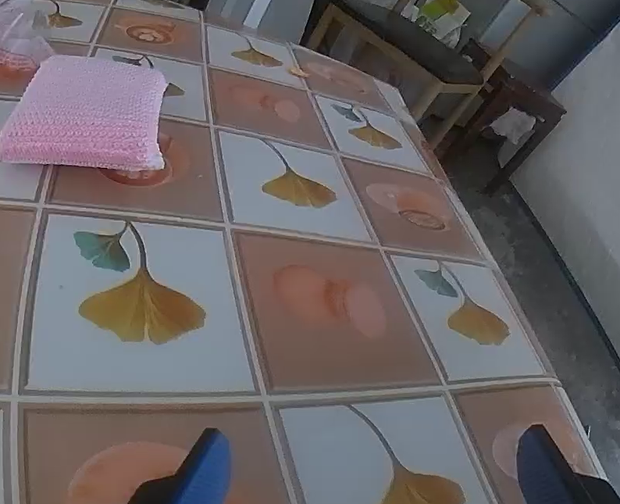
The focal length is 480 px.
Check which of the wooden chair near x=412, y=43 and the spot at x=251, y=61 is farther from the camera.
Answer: the wooden chair near x=412, y=43
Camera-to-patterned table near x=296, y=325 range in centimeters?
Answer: 21.2 cm
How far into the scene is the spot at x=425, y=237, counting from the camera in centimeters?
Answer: 31.4 cm
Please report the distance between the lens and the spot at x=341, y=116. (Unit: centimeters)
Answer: 39.8 cm
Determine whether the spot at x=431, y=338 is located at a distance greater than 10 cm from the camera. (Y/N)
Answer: Y
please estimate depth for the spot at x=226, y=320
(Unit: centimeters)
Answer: 19.8 cm
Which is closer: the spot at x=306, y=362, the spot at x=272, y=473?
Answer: the spot at x=272, y=473
